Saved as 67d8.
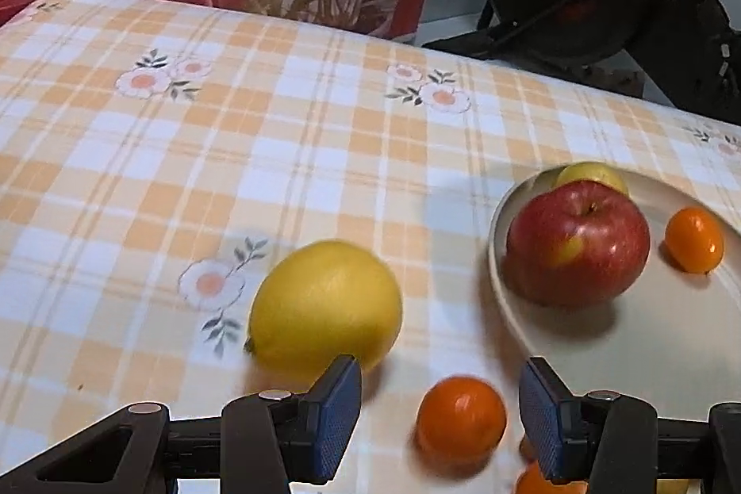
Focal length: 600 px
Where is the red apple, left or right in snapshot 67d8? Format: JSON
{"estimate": "right"}
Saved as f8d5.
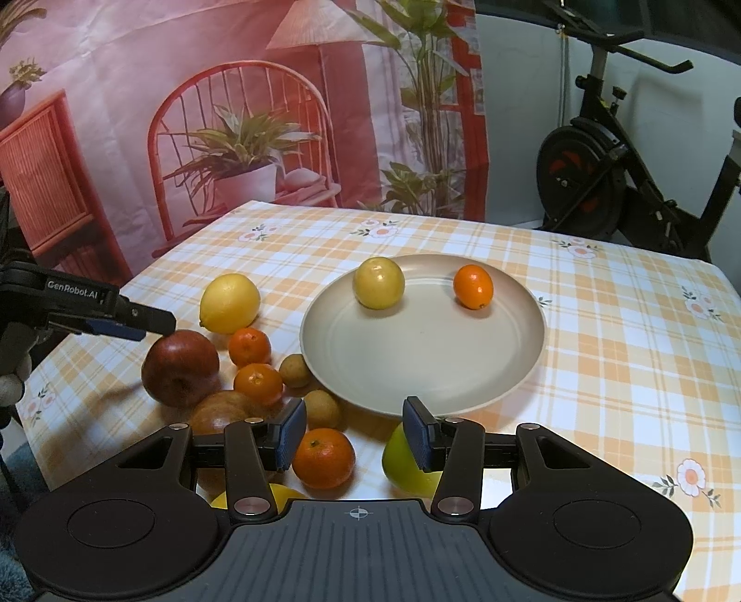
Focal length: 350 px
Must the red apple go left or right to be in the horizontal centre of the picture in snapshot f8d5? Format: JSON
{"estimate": "right"}
